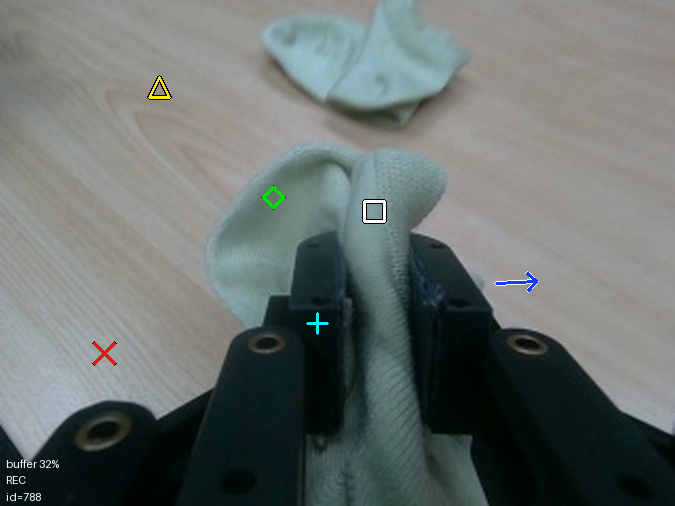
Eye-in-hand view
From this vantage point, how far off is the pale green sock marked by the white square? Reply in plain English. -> It's roughly 0.096 m from the lens.
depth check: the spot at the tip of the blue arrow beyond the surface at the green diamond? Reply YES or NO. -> YES.
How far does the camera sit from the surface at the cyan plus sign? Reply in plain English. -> Approximately 0.074 m.
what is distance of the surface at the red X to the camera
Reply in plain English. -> Roughly 0.165 m from the viewpoint.
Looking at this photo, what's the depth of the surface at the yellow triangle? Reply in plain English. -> The depth is 0.252 m.
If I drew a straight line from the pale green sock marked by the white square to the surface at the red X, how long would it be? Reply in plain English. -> Around 0.124 m, point to point.
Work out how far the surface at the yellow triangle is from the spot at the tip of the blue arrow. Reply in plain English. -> My estimate is 0.218 m.
